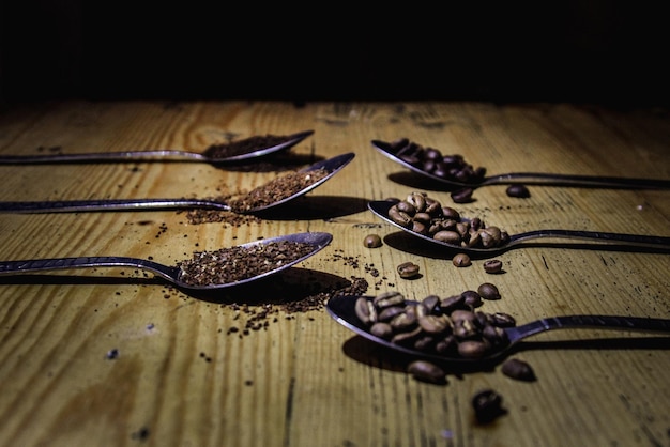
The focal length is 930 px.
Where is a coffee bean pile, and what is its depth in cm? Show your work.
Location: (437, 322)
Edge pixels: (355, 311), (514, 324)
Span in the image = √((514 − 355)² + (324 − 311)²) = 160 px
Real span ≈ 4.1 cm
Distance from the camera = focal length × real span / span in the image = 930 × 4.1 / 160 = 23.8 cm
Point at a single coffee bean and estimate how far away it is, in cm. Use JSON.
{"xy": [427, 371], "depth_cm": 23.1}
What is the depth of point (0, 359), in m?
0.239
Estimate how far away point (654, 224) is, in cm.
32.7
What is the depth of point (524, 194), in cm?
34.7
